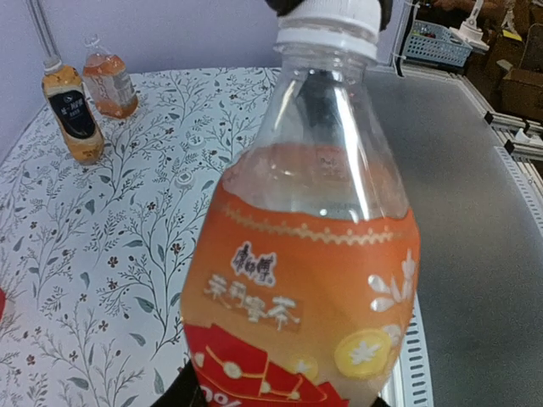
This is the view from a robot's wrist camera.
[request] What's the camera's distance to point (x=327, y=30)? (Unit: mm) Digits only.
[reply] 64
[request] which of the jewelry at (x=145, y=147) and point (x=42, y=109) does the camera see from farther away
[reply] No jewelry visible
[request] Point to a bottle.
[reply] (x=305, y=281)
